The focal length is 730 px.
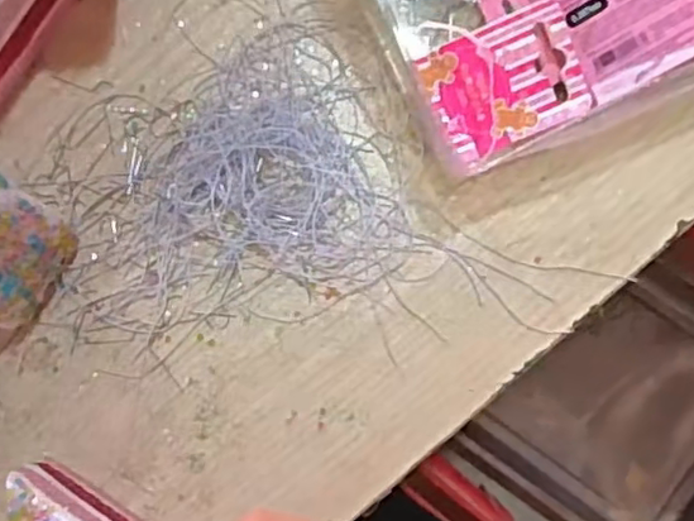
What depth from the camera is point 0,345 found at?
0.286m

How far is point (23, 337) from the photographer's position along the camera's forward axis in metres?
0.286

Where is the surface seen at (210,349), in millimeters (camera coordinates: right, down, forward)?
(-56, 36, 290)

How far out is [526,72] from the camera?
0.289m

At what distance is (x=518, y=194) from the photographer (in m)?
0.305

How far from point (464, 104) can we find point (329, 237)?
0.234ft

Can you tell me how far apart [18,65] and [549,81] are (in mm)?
207

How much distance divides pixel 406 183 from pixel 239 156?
6.8cm

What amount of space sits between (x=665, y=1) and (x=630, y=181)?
0.065 m

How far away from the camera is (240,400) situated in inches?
11.41

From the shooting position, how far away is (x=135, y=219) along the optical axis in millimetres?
294

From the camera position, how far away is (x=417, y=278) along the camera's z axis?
11.76 inches

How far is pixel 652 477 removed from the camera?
968mm

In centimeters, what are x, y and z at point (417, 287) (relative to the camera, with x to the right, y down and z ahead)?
(2.7, 1.1, 29.8)

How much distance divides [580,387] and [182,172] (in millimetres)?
811

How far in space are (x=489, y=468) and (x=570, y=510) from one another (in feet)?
0.339

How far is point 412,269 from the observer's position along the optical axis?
299mm

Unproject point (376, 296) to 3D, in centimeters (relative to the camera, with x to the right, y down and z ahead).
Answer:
(1.0, 1.5, 29.7)
